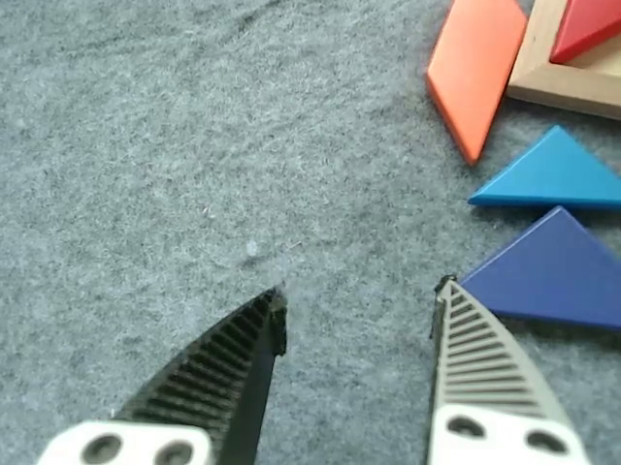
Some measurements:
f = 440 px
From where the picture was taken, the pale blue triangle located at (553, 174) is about 5 inches away.
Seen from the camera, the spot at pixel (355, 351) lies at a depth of 6 inches.
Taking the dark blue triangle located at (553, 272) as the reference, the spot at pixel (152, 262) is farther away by 2 inches.
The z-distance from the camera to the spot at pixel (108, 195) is 7 inches.
